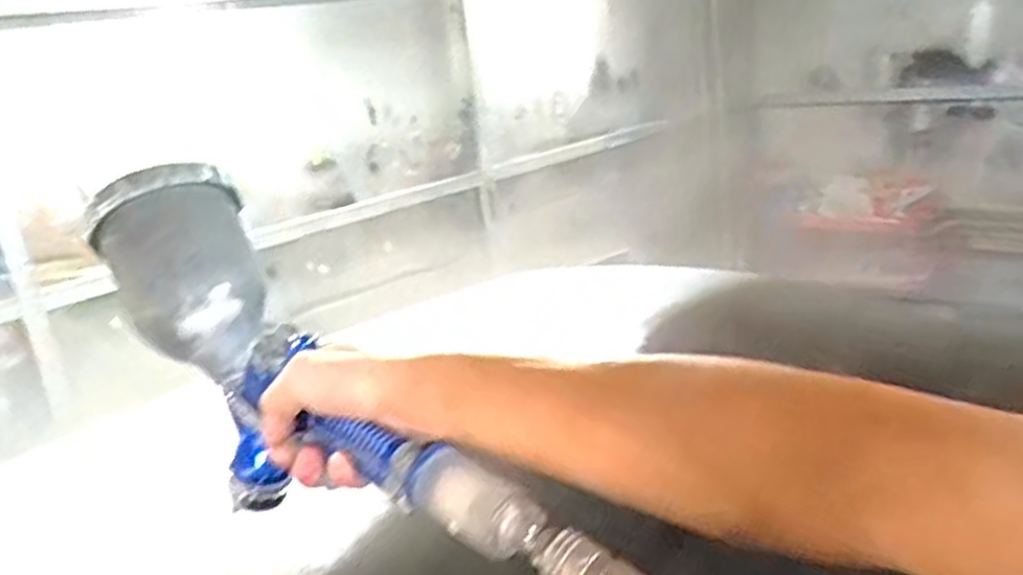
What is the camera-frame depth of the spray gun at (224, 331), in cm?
51.7
